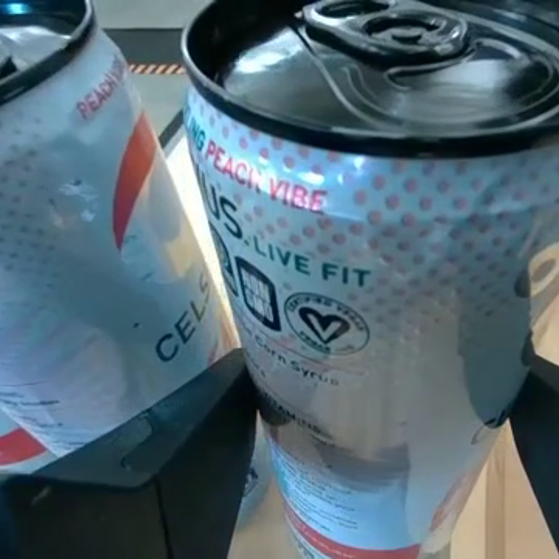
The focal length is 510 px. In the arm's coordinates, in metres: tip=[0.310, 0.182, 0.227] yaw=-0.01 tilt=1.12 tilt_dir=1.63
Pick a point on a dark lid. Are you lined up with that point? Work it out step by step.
Dark lid: pixel (382, 75)
Spot straight below the gripper: (383, 372)
Error right in the picture ≈ 0.005 m
Error up in the picture ≈ 0.003 m
Picture right, in the arm's axes = (cos(yaw), sin(yaw)) = (cos(-0.01), sin(-0.01)) = (1.000, -0.010)
Picture up, in the arm's axes = (-sin(yaw), cos(yaw)) = (0.010, 1.000)
Move = error right · picture right + error up · picture up = 0.005 · (1.000, -0.010) + 0.003 · (0.010, 1.000) = (0.005, 0.003) m
Target = tip + move = (0.310, 0.182) + (0.005, 0.003) = (0.315, 0.185) m
Distance to move = √(0.005² + 0.003²) = 0.006 m
Lined up (within 0.02 m)? 0.006 < 0.02, so yes
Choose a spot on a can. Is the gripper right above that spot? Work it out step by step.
Can: pixel (396, 339)
Spot straight below the gripper: (383, 372)
Error right in the picture ≈ 0.003 m
Error up in the picture ≈ -0.022 m (as if seen from straight overhead; perspective puts the point's pixel above the landing spot)
Picture right, in the arm's axes = (cos(yaw), sin(yaw)) = (cos(-0.01), sin(-0.01)) = (1.000, -0.010)
Picture up, in the arm's axes = (-sin(yaw), cos(yaw)) = (0.010, 1.000)
Move = error right · picture right + error up · picture up = 0.003 · (1.000, -0.010) + (-0.022) · (0.010, 1.000) = (0.003, -0.022) m
Target = tip + move = (0.310, 0.182) + (0.003, -0.022) = (0.313, 0.160) m
Distance to move = √(0.003² + (-0.022)²) = 0.022 m
Lined up (within 0.02 m)? 0.022 ≥ 0.02, so no
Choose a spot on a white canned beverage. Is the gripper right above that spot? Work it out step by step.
White canned beverage: pixel (13, 227)
Spot straight below the gripper: (383, 372)
Error right in the picture ≈ -0.052 m
Error up in the picture ≈ -0.005 m (as if seen from straight overhead; perspective puts the point's pixel above the landing spot)
Picture right, in the arm's axes = (cos(yaw), sin(yaw)) = (cos(-0.01), sin(-0.01)) = (1.000, -0.010)
Picture up, in the arm's axes = (-sin(yaw), cos(yaw)) = (0.010, 1.000)
Move = error right · picture right + error up · picture up = -0.052 · (1.000, -0.010) + (-0.005) · (0.010, 1.000) = (-0.052, -0.004) m
Target = tip + move = (0.310, 0.182) + (-0.052, -0.004) = (0.258, 0.178) m
Distance to move = √((-0.052)² + (-0.004)²) = 0.052 m
Lined up (within 0.02 m)? 0.052 ≥ 0.02, so no
